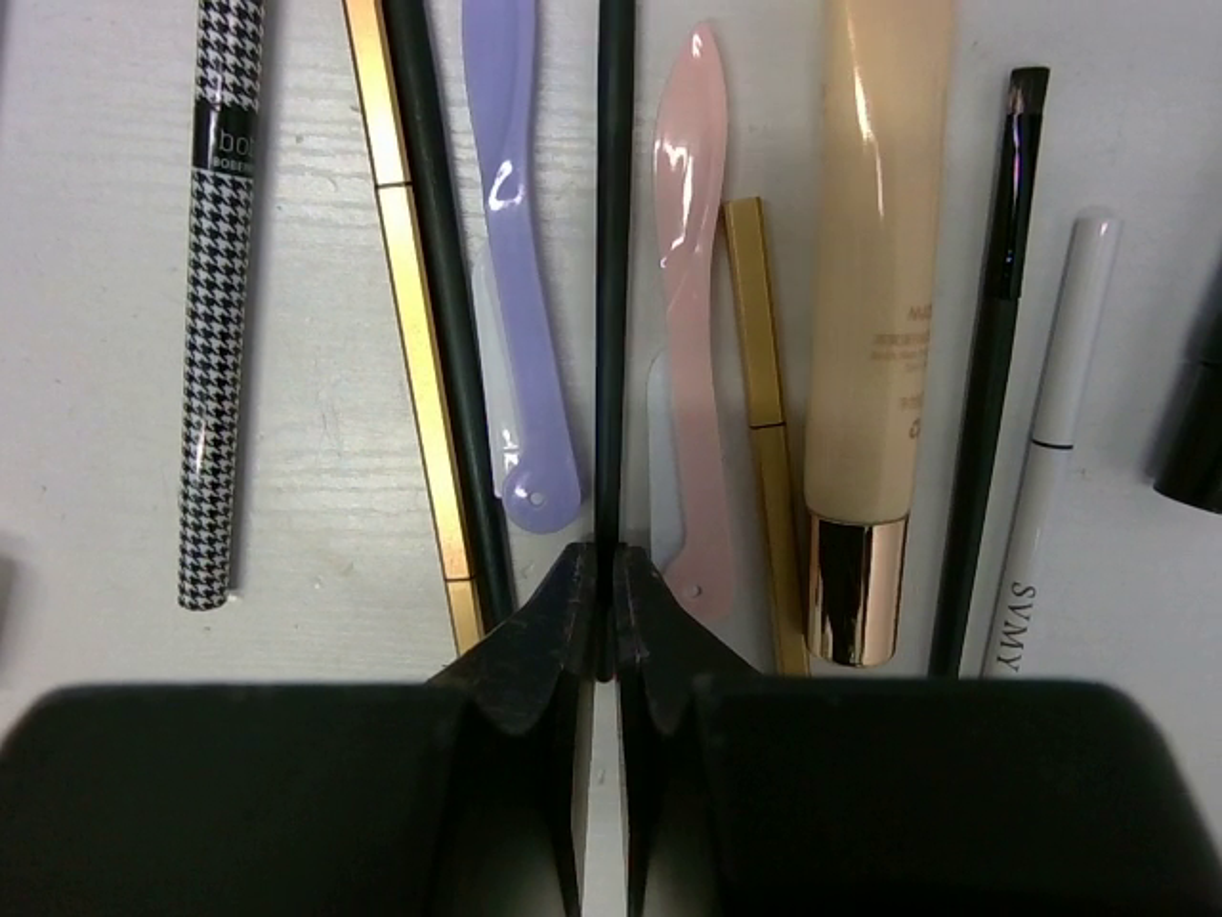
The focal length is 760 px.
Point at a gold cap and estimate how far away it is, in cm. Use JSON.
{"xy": [856, 593], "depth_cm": 13.3}
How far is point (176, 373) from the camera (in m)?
0.142
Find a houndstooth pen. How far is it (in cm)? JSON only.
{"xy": [218, 306], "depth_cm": 13.3}
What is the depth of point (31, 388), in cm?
14.3
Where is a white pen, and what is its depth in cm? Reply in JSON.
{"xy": [1047, 459], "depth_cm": 13.8}
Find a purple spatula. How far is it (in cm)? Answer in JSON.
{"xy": [516, 268], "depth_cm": 13.2}
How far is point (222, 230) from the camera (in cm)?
12.9
